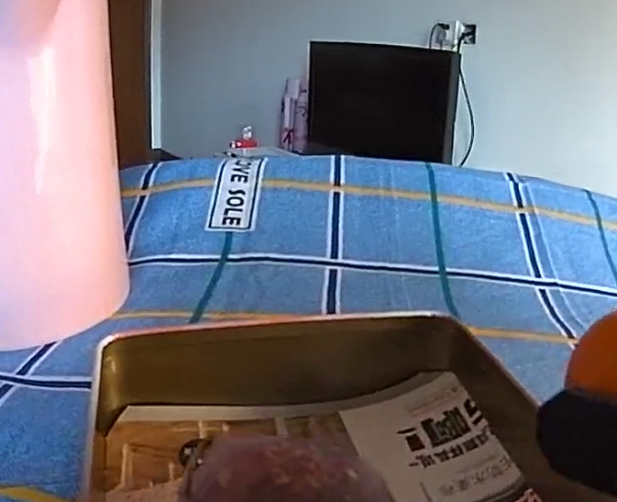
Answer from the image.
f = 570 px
Prompt: I need to know: is the point at (x=413, y=431) nearer the camera than the point at (x=257, y=17) is? Return a boolean.
Response: true

Prompt: At which pixel can you see the open gold tin box, and how far away, in mm?
Response: (x=264, y=340), 222 mm

Prompt: What's the distance to the point at (x=567, y=105) from the camera position? In mm, please. No need to be exact. Number only.
Response: 1457

